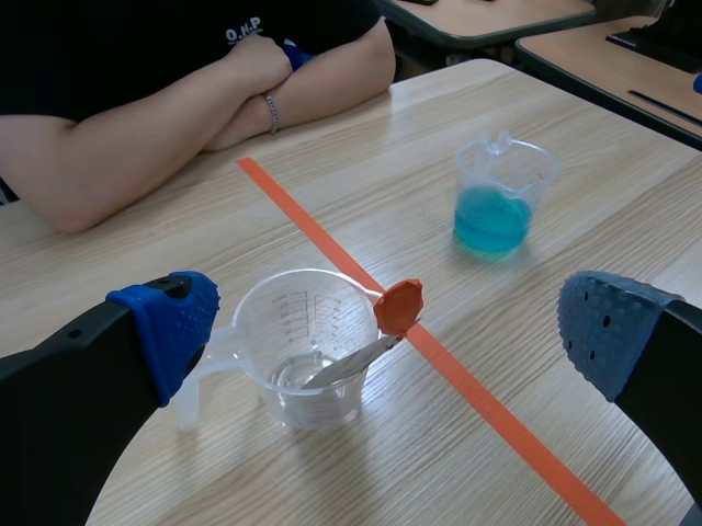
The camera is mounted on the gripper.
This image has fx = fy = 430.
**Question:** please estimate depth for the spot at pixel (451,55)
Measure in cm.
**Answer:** about 108.4 cm

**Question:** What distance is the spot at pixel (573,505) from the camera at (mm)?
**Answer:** about 284 mm

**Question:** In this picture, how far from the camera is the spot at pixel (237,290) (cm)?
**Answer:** about 39.7 cm

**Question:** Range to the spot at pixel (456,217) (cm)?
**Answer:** about 43.9 cm

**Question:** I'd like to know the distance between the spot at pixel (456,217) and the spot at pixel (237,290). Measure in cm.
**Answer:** about 22.8 cm

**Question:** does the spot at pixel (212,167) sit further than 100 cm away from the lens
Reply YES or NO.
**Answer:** NO

